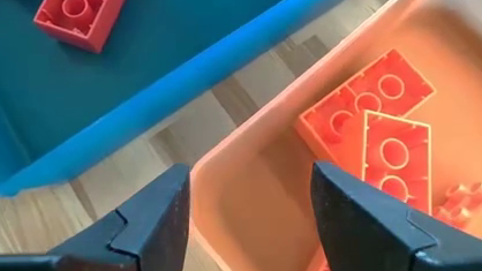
forward reach from the fingertips to the blue bin @ (23, 106) - 10 centimeters
forward reach from the fingertips to the orange bin @ (480, 23) - 11 centimeters
forward reach from the fingertips to the orange block @ (388, 89) - 9 centimeters
sideways and up-down TCP shift to the orange bin @ (480, 23) - right 13 centimeters, up 3 centimeters
sideways move to the blue bin @ (23, 106) - left 12 centimeters
the orange block @ (388, 89) L/R of the jaws - right
